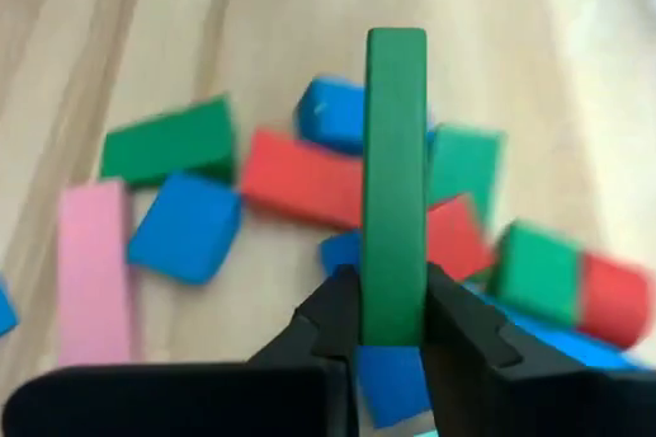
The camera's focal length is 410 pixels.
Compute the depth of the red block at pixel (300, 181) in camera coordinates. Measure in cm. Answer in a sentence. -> The distance from the camera to the red block at pixel (300, 181) is 16.9 cm.
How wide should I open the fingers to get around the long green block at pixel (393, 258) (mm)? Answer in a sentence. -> The physical width of the long green block at pixel (393, 258) comes out to 14 mm.
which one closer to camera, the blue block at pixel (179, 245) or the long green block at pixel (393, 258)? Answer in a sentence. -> Of the two, the blue block at pixel (179, 245) and the long green block at pixel (393, 258), the one nearest the camera is the long green block.
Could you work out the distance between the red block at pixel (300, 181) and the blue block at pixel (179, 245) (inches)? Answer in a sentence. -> As the crow flies, the red block at pixel (300, 181) to the blue block at pixel (179, 245) is 2.1 in.
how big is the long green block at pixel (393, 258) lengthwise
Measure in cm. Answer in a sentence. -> Measured along its longest side, the long green block at pixel (393, 258) is about 7.5 cm.
